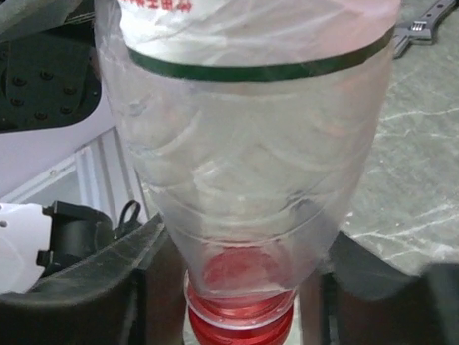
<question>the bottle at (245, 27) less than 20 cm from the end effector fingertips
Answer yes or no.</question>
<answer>yes</answer>
